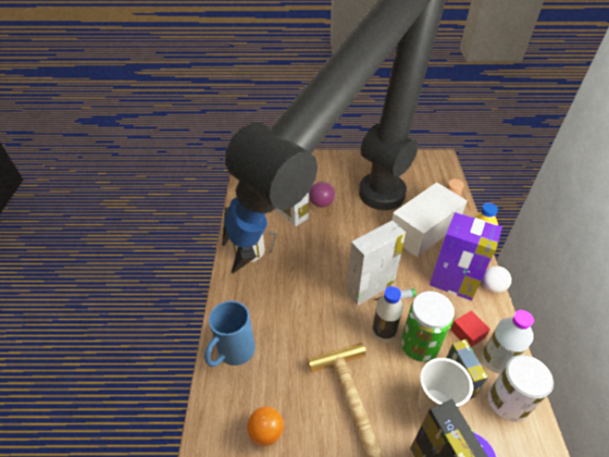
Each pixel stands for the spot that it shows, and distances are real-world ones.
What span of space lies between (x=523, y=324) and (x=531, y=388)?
0.10 meters

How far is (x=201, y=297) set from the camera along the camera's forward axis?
1817mm

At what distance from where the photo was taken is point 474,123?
2676 millimetres

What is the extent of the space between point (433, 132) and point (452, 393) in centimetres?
209.5

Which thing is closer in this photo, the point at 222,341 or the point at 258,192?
the point at 258,192

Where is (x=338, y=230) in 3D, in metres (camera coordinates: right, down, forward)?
(0.085, 0.004, 1.094)

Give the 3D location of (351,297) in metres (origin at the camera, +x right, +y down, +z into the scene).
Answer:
(0.102, 0.149, 0.946)

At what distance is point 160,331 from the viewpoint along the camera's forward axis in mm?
1710

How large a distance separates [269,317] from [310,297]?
0.327ft

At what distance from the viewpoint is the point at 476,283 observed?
90.1 cm

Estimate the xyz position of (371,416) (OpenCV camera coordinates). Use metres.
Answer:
(0.119, 0.334, 0.778)

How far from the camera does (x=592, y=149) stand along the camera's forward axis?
3.713ft

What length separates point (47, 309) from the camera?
178.7cm

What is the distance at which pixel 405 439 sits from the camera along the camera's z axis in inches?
29.53

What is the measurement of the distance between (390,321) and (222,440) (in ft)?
1.19

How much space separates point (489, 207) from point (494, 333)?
0.26 m

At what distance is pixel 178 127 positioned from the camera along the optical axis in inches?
105.09

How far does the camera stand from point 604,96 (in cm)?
108.7

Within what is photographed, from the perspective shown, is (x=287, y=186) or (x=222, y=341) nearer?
(x=287, y=186)

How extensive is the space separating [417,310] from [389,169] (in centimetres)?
39.2
